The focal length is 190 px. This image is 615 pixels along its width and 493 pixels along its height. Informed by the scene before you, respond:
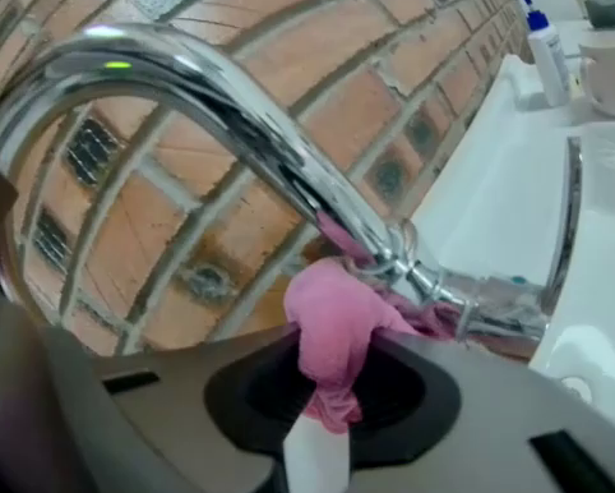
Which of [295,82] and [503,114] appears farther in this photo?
[503,114]

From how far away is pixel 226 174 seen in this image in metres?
0.118

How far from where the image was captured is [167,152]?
10.2 cm

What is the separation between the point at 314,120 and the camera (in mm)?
122

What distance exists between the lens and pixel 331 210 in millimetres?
68

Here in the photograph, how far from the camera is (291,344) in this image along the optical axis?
0.278ft

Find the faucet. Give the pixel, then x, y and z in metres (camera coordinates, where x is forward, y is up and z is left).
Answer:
(235,121), at (0.048, 0.035, 0.022)

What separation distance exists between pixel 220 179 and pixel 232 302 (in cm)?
9.0

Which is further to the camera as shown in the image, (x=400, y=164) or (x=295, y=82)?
(x=400, y=164)

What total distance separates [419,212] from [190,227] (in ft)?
0.652

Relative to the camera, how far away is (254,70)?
99 mm

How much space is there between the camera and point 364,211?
0.082 metres

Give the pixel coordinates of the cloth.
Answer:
[329, 326]

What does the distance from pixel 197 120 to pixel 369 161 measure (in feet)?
0.436

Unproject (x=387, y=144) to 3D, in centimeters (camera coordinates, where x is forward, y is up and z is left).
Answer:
(14.4, 8.9, -6.9)

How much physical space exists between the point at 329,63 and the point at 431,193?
6.24 inches

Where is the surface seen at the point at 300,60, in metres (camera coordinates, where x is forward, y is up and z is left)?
(0.103, 0.133, 0.010)

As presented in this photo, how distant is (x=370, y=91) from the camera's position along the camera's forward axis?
124mm
